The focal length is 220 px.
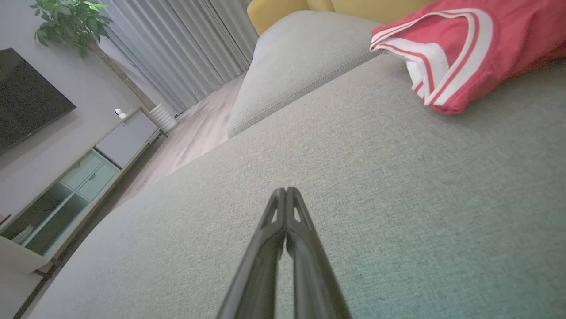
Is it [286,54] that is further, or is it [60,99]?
[60,99]

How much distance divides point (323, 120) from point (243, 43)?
11.927ft

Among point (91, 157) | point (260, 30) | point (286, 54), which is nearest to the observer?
point (286, 54)

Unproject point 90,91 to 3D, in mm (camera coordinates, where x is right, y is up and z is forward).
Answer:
(-2329, 1042, 2542)

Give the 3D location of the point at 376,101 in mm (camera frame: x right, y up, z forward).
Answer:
(110, 89, 254)

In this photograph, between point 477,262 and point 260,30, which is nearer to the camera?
point 477,262

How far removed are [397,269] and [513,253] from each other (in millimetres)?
59

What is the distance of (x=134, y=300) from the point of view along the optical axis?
0.785 ft

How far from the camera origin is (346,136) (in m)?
0.234

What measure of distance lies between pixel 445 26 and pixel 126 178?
3.106 metres

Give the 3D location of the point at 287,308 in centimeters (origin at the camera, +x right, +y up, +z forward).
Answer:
(0.3, -9.0, 14.8)

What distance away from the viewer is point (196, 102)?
151.24 inches

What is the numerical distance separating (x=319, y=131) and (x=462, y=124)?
0.139 meters

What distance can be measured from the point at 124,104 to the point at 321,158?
3589mm

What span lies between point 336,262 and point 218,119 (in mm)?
2282

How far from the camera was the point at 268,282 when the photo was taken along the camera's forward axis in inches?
2.52

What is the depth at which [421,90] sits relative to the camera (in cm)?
19.8

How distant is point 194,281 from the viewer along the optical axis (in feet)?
0.688

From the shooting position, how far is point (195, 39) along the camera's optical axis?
322.8 cm

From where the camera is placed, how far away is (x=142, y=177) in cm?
221.9

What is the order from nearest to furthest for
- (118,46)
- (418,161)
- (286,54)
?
(418,161) → (286,54) → (118,46)

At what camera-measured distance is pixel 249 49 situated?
3.316 m

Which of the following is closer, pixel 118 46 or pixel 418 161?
pixel 418 161
